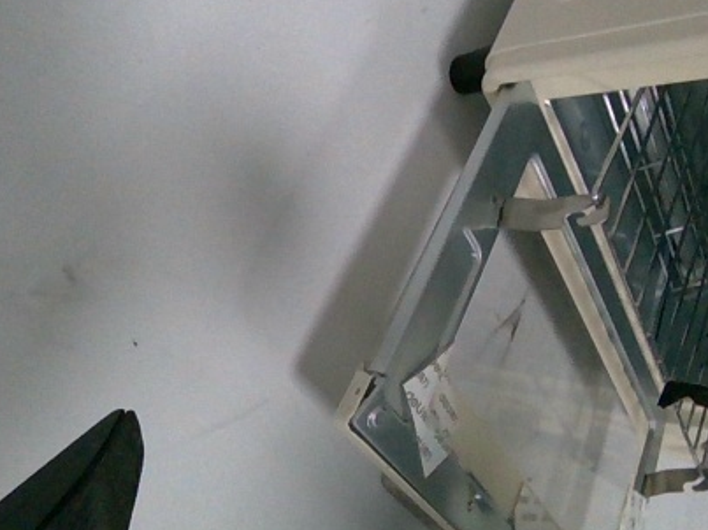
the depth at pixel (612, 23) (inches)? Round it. 10 inches.
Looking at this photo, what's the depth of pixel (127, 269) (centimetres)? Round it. 19 centimetres.
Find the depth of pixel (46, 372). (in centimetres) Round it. 17 centimetres.
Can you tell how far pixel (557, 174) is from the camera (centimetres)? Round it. 29 centimetres.
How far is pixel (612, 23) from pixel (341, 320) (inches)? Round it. 6 inches.
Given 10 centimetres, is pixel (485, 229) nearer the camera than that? No.
